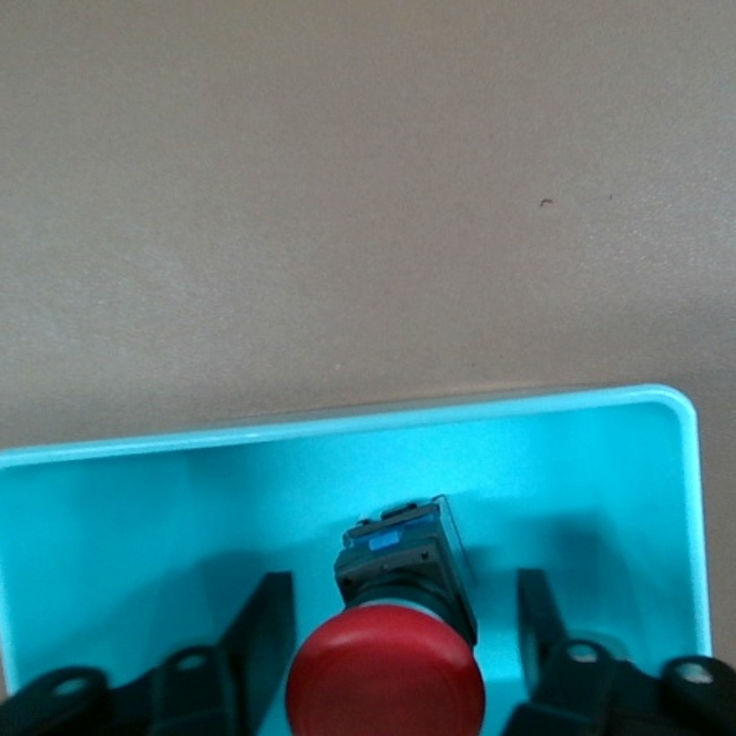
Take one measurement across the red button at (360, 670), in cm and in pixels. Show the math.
Physical size: about 3.5 cm
Endpoints: (292, 670), (477, 670)
Size in pixels = 477 - 292 = 185 px
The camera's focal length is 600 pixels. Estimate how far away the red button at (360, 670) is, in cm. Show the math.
Distance = focal length * physical size / size in pixels = 600 * 3.5 / 185 = 11.4 cm
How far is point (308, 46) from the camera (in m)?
0.175
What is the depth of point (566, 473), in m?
0.180
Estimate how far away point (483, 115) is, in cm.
17.5
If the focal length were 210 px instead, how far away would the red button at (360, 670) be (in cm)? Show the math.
Distance = focal length * physical size / size in pixels = 210 * 3.5 / 185 = 4.0 cm
